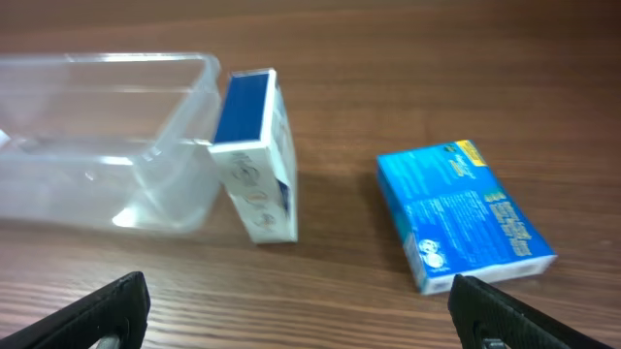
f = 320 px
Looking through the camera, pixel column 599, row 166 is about 27.2cm away.
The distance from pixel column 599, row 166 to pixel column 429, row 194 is 17.0cm.
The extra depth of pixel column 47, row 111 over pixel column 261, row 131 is 17.1cm.
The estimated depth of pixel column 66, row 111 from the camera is 34.8cm.
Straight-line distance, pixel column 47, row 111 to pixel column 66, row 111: 2.5cm.
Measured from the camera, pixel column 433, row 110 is 34.5cm away.
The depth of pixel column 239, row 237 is 26.2cm.
